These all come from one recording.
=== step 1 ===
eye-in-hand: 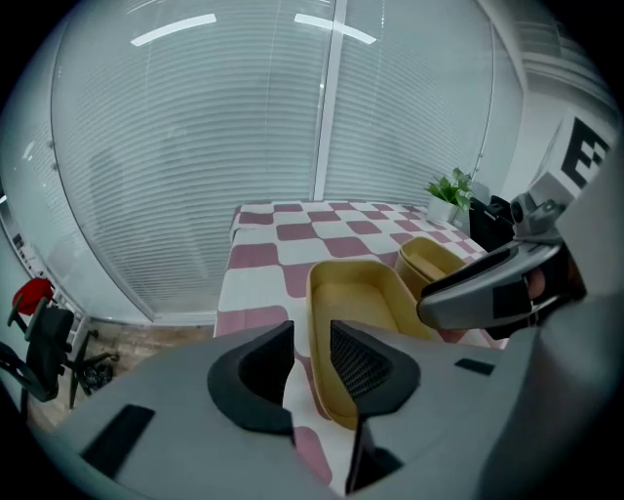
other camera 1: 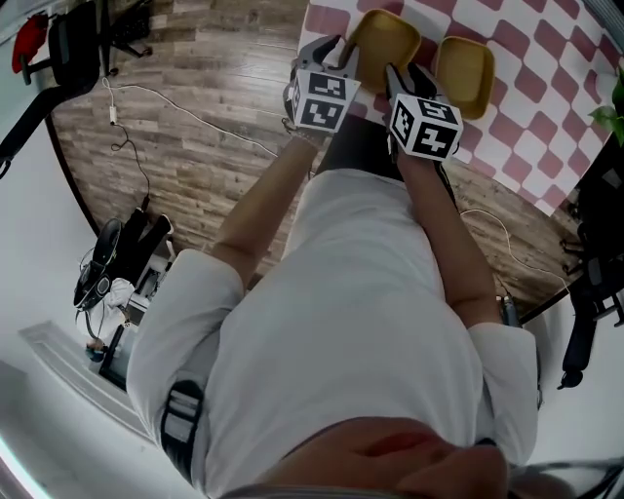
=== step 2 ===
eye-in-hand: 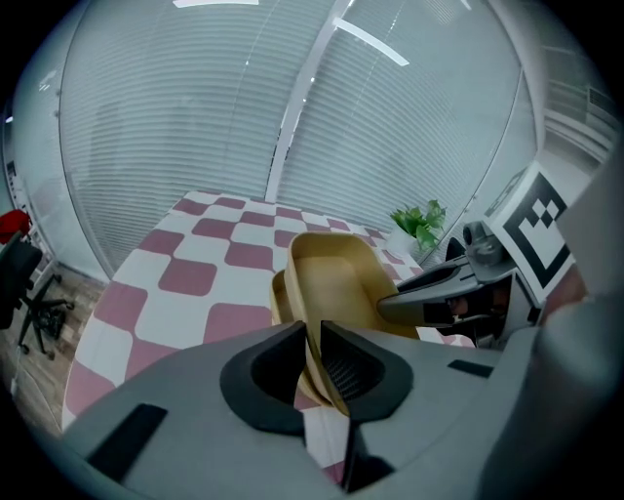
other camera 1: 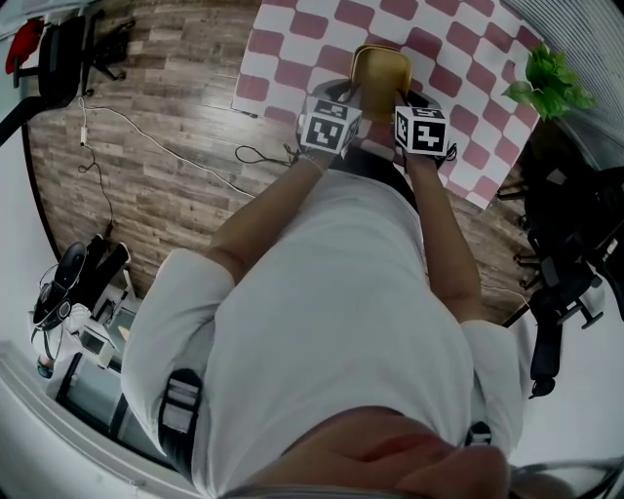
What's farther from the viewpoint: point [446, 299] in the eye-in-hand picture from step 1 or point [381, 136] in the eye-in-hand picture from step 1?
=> point [381, 136] in the eye-in-hand picture from step 1
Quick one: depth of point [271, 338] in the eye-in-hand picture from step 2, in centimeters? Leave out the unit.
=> 7.5
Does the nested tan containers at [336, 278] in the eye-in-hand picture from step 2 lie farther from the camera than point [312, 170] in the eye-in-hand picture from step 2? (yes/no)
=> No.
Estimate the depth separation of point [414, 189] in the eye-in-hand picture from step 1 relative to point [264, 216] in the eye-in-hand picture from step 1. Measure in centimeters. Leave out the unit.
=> 24.5
